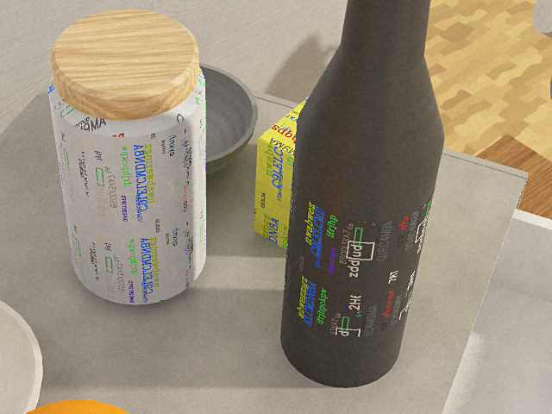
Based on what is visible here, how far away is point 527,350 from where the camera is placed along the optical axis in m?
0.627

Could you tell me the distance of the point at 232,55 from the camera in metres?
1.224

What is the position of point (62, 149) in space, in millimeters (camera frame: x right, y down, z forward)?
(-95, -26, 471)

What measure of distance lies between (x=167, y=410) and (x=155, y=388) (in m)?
0.014

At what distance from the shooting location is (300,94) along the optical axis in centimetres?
137.3

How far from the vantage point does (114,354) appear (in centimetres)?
51.2

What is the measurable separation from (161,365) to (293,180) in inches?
4.99

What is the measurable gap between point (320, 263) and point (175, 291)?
109mm

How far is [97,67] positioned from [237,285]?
0.497ft

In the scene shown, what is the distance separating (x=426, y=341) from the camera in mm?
526

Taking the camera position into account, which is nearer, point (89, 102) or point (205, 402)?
point (89, 102)

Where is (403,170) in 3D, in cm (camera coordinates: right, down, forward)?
(4.9, -1.4, 40.6)

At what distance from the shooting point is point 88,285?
1.736 ft

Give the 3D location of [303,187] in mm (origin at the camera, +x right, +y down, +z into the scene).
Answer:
(11, -8, 430)

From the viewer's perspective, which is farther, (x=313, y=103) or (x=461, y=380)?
(x=461, y=380)

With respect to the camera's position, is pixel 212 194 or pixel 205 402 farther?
pixel 212 194

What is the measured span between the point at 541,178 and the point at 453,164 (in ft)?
2.146

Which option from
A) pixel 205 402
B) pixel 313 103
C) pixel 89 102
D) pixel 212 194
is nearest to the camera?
pixel 313 103

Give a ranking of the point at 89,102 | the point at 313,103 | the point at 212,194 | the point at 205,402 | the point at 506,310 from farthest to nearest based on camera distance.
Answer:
the point at 506,310 → the point at 212,194 → the point at 205,402 → the point at 89,102 → the point at 313,103

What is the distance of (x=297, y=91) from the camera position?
1.365 metres

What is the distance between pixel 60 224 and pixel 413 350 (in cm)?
20.0

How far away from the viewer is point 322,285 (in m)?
0.456

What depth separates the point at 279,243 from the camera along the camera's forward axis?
0.564 meters
